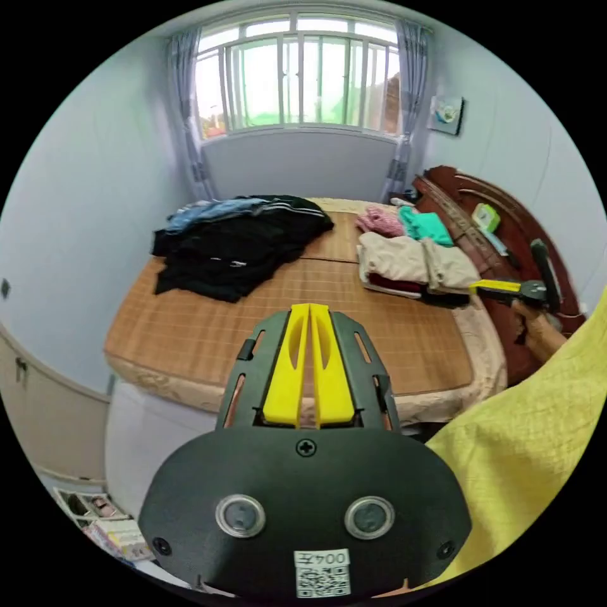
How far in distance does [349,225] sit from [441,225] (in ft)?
2.524

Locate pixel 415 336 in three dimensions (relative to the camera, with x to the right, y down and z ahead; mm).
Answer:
(553, 138, 799)

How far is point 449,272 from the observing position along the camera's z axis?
2.514ft

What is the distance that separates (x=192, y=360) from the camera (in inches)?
27.61

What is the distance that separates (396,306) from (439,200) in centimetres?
155.8

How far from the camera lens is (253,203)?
97.3cm

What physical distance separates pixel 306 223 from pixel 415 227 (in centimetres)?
77.1

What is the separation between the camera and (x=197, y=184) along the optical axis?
207.9cm

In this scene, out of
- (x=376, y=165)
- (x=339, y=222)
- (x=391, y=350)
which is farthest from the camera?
(x=376, y=165)

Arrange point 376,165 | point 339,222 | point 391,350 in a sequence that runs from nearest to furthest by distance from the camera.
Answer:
1. point 391,350
2. point 339,222
3. point 376,165

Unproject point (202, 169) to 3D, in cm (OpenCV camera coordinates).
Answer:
(-155.2, -208.3, 190.4)

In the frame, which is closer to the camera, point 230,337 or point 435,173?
point 230,337

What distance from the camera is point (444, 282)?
740 mm

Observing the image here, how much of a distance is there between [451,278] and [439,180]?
1.864 metres

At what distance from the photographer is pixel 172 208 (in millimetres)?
2069

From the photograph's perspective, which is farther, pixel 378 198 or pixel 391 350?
pixel 378 198

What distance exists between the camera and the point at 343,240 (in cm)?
124.7

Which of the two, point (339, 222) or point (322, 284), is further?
point (339, 222)

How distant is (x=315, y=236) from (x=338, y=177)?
1.855 m

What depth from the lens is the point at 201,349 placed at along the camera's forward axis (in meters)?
0.733

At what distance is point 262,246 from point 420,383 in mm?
1068

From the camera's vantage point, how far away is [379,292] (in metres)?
0.963

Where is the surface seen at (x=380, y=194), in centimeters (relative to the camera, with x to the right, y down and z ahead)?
(127.6, -196.5, 253.1)
